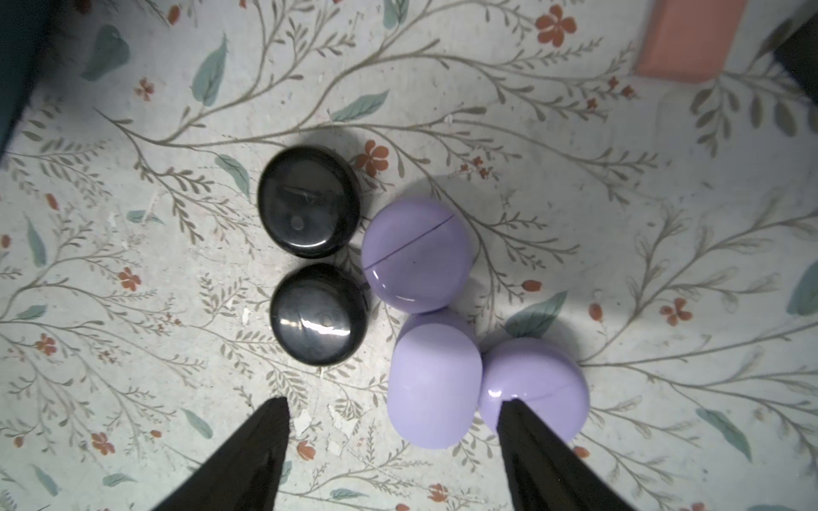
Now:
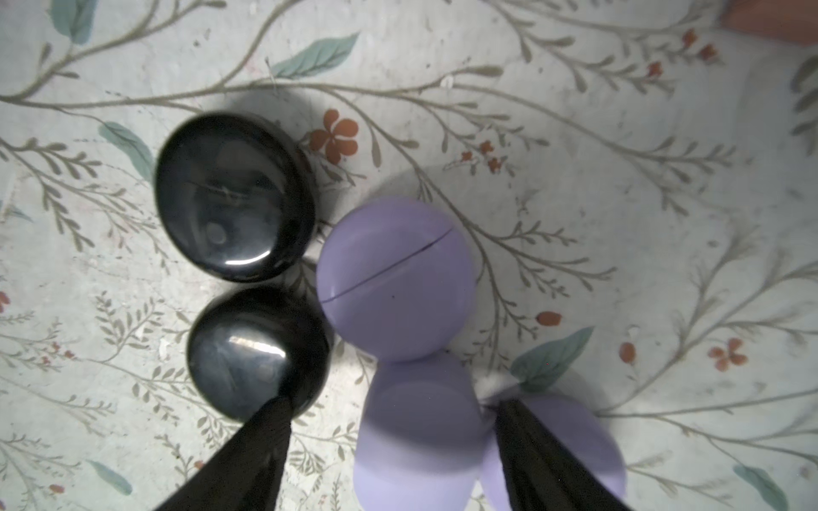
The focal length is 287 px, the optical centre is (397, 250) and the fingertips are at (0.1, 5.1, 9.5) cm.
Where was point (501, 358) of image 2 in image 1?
[497, 318]
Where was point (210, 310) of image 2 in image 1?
[287, 279]
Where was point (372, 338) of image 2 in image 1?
[400, 293]
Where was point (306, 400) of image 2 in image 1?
[350, 349]
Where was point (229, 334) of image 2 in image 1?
[300, 293]
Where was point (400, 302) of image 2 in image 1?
[418, 266]
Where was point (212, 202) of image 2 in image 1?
[295, 202]
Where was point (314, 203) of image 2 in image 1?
[359, 203]
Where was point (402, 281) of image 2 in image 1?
[419, 252]
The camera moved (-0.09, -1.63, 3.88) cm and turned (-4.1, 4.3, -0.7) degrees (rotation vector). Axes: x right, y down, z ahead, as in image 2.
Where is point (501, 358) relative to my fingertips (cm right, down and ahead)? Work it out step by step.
Same point in image 1: (497, 318)
Lens distortion: small
Without the rotation = (497, 318) rotated by (4.1, -4.3, 0.7) degrees = (472, 296)
Parallax in y = 296 - 358 = -62 px
Pixels from centre = 296 - 250 = 46 px
Depth = (focal length * move down - pixels from centre * move ahead) / parallax = (287 * (-1.63) - 46 * 3.88) / (-62) = (-467.81 - 178.48) / (-62) = -646.29 / (-62) = 10.4 cm
Right of the camera: about 3.8 cm
Down from the camera: about 3.7 cm
From the fingertips = (right, down, depth) - fingertips = (3.8, 3.7, 10.4) - (0.1, 5.1, 9.5) = (3.7, -1.4, 0.9) cm
Would closing now pinch that exact spot? maybe
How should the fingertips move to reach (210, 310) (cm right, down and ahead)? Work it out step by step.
Same point in image 1: (287, 279)
Lens distortion: small
Without the rotation = (287, 279) rotated by (4.1, -4.3, 0.7) degrees = (262, 257)
Parallax in y = 257 - 310 = -53 px
Pixels from centre = 257 - 250 = 7 px
Depth = (focal length * move down - pixels from centre * move ahead) / parallax = (287 * (-1.63) - 7 * 3.88) / (-53) = (-467.81 - 27.16) / (-53) = -494.97 / (-53) = 9.3 cm
Right of the camera: about -6.1 cm
Down from the camera: about 1.8 cm
From the fingertips = (right, down, depth) - fingertips = (-6.1, 1.8, 9.3) - (0.1, 5.1, 9.5) = (-6.2, -3.3, -0.2) cm
Would closing now pinch that exact spot? no
